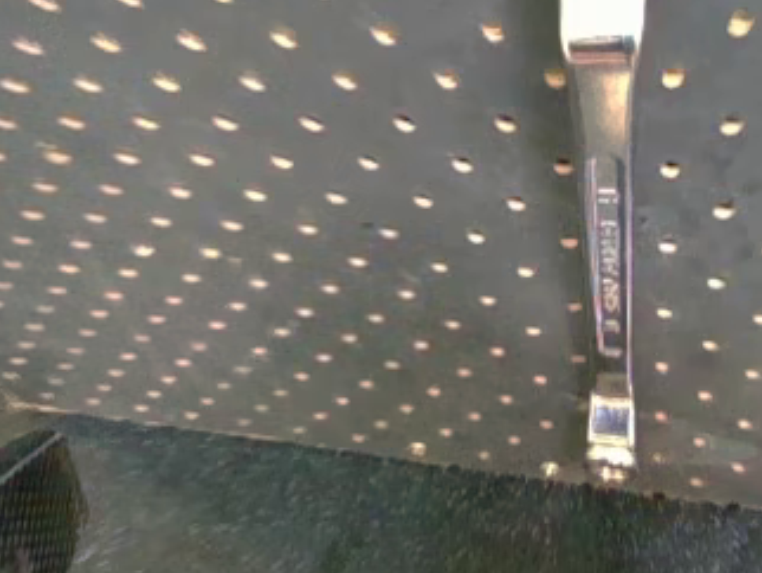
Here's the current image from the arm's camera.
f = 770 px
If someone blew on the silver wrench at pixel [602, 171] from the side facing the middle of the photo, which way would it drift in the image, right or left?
right

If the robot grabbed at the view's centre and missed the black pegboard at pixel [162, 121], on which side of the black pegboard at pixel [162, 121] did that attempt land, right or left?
right

